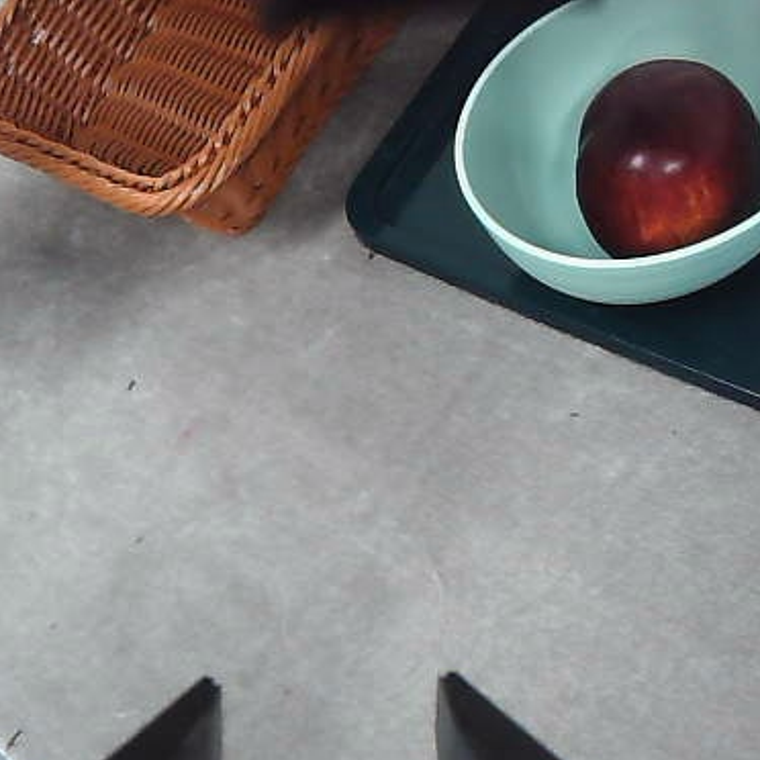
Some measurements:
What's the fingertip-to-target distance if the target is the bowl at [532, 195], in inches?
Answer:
Distance is 10.6 in.
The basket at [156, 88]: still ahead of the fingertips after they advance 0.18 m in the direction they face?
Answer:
yep
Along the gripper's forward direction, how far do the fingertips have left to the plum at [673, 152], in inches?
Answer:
That'd be 8.0 in.
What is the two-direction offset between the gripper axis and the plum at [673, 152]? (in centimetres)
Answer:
The in-plane displacement from the gripper axis to the plum at [673, 152] amounts to 10.8 cm to the right and 6.5 cm up.
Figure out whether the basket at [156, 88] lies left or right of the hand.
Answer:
That's left.
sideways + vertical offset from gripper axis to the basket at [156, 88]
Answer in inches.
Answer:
It's 3.4 in to the left and 3.6 in up in the gripper's frame.
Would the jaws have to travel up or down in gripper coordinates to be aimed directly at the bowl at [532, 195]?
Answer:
To aim directly at the bowl at [532, 195], the end effector must shift, in its own frame, up.
